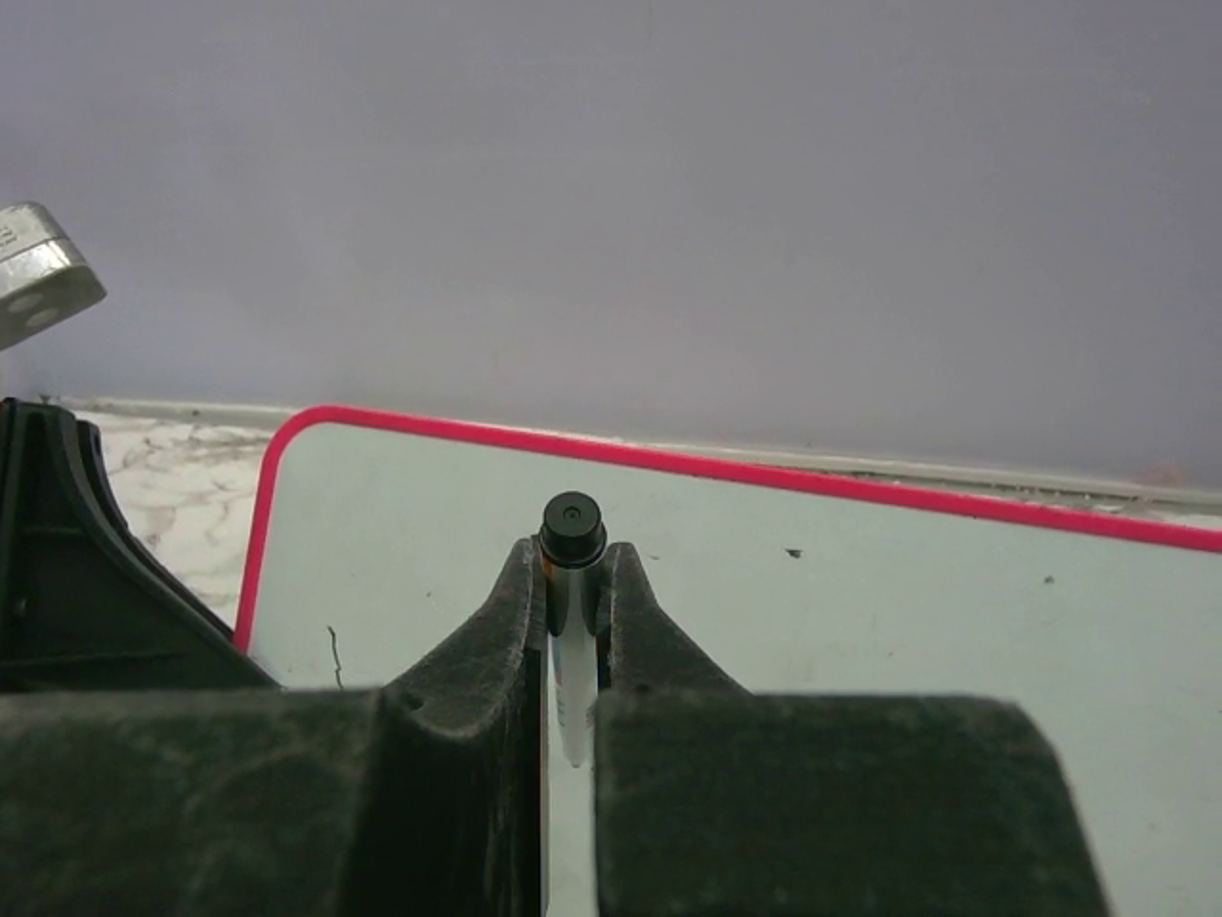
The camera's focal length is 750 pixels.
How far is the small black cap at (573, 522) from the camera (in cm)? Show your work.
Real size ≈ 1.2 cm
Edges: (573, 491), (573, 566)
Size in pixels = 566 - 491 = 75 px
Distance from the camera = focal length · real size / size in pixels = 750 · 1.2 / 75 = 12.0 cm
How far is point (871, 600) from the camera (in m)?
0.216
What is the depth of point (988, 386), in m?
0.585
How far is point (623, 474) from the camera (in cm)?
23.6
